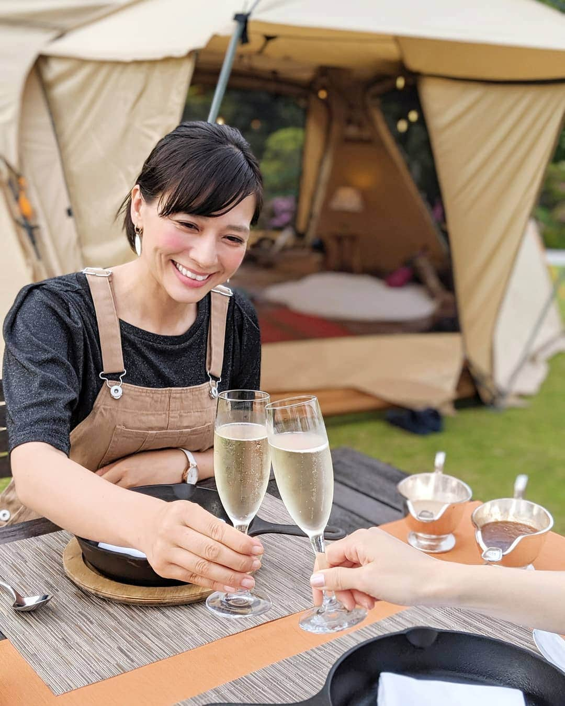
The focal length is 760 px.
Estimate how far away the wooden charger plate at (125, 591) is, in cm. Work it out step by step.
Opposite edges: (64, 549), (202, 601)
Physical span ≈ 21.4 cm
Span in pixels = √((202 - 64)² + (601 - 549)²) = 147 px
Distance from the camera = focal length × physical span / span in pixels = 760 × 21.4 / 147 = 110.6 cm
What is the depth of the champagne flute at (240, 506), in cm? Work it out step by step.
Opposite edges: (239, 390), (237, 617)
Physical span ≈ 31.8 cm
Span in pixels = √((239 - 237)² + (617 - 390)²) = 227 px
Distance from the camera = focal length × physical span / span in pixels = 760 × 31.8 / 227 = 106.5 cm
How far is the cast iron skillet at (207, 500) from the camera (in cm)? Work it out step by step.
Opposite edges: (78, 540), (344, 533)
Physical span ≈ 39.2 cm
Span in pixels = √((344 - 78)² + (540 - 533)²) = 266 px
Distance from the camera = focal length × physical span / span in pixels = 760 × 39.2 / 266 = 112.0 cm
